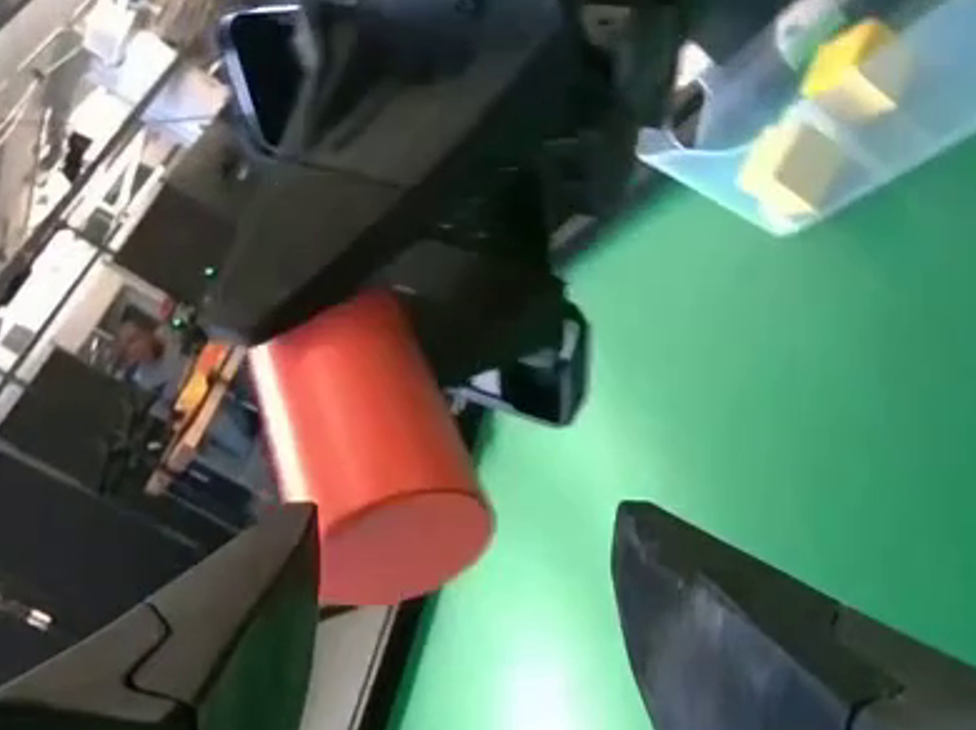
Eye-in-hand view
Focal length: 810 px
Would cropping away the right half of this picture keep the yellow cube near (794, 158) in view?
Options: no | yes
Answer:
no
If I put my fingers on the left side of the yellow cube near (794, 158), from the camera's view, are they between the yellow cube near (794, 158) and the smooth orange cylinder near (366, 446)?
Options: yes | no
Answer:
yes
